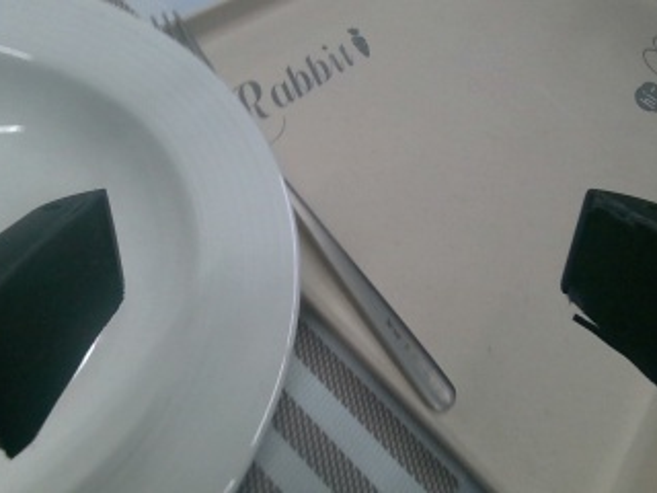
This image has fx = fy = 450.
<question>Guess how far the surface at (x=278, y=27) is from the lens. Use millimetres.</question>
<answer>223</answer>
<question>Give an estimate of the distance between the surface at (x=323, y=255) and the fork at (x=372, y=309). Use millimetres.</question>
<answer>28</answer>
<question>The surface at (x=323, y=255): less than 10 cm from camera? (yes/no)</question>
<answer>no</answer>
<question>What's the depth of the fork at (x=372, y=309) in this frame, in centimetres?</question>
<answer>17.2</answer>
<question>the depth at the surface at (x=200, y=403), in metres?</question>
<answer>0.117</answer>
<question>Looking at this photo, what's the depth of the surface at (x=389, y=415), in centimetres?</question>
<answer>15.9</answer>
